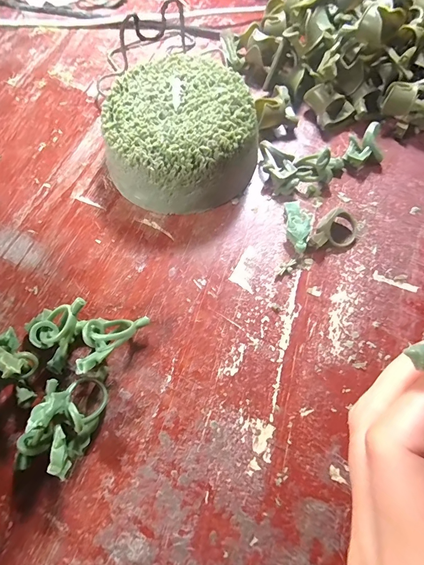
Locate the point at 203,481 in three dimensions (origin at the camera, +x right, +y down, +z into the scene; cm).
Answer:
(-0.5, 10.7, 18.0)

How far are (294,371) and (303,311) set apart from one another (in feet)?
0.125

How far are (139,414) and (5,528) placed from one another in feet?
0.279

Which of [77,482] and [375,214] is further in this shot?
[375,214]

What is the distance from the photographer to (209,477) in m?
0.181

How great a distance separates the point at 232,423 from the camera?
0.190 metres

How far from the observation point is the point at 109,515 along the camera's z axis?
0.174 meters

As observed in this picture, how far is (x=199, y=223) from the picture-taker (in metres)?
0.238

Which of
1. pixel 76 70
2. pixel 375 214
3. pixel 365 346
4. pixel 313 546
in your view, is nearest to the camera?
pixel 313 546

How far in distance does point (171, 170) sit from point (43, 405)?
150mm

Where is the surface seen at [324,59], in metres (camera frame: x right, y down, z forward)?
(0.084, -0.168, 0.251)

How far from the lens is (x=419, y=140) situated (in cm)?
26.3

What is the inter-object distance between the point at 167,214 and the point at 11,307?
0.393 feet

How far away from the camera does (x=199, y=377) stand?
20.0cm

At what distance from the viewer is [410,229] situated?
23.6 cm

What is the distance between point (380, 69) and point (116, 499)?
349 millimetres

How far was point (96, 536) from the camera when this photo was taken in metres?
0.171

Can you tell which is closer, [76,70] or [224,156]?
[224,156]

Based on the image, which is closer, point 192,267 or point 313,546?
point 313,546

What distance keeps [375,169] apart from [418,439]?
8.53 inches

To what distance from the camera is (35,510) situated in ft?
0.575

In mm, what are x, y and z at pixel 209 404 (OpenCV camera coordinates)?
(-2, 71, 194)

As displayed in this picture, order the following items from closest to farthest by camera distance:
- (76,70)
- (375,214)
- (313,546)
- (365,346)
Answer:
(313,546), (365,346), (375,214), (76,70)
